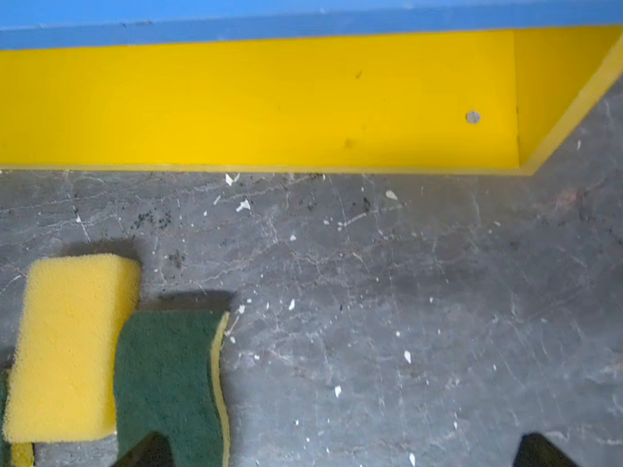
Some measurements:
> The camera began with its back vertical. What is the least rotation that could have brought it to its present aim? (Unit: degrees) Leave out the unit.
71
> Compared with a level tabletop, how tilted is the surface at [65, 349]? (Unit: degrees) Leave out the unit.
0
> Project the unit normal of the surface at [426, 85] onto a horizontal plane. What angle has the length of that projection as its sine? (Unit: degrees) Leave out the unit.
1
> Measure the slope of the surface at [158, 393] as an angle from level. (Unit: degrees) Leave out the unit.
2
